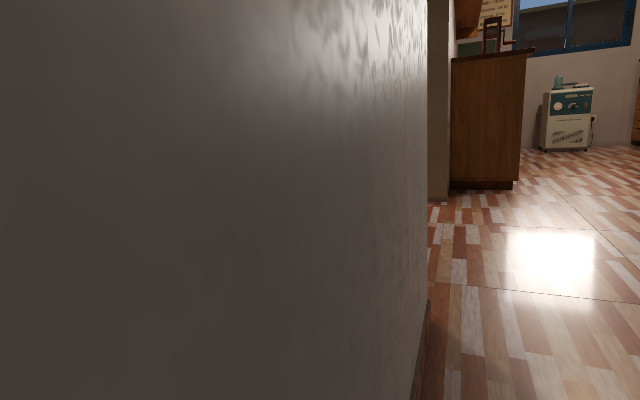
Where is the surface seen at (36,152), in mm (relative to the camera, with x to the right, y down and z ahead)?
(-56, -9, 66)

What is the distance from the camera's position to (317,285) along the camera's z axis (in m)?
0.198

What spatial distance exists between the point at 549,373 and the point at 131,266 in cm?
90.8

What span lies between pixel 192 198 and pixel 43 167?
0.134ft

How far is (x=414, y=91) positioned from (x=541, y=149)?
12.977ft

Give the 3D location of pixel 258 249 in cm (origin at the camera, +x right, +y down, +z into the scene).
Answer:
(-2.6, 2.1, 13.9)

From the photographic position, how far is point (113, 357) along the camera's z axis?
0.081m

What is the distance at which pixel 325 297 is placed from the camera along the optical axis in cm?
21.0

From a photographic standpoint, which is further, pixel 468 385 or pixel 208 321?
pixel 468 385

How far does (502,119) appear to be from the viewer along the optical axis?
2106 mm

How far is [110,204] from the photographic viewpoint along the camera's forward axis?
8.0cm

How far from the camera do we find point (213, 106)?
0.112 m

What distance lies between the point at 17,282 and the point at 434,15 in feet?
7.017

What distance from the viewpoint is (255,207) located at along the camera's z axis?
0.447 feet

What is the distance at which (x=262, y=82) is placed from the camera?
139 millimetres

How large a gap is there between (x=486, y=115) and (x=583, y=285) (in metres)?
1.382

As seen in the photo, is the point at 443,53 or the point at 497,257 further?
the point at 443,53

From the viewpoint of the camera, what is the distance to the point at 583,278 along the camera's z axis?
1.077m

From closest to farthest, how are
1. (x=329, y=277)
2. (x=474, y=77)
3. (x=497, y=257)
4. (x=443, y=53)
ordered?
(x=329, y=277) < (x=497, y=257) < (x=443, y=53) < (x=474, y=77)

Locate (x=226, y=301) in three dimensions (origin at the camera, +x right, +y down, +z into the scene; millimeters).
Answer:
(-34, 37, 120)

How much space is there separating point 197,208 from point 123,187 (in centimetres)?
2.6

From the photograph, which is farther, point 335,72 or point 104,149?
point 335,72

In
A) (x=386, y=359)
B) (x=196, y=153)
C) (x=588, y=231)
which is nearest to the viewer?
(x=196, y=153)
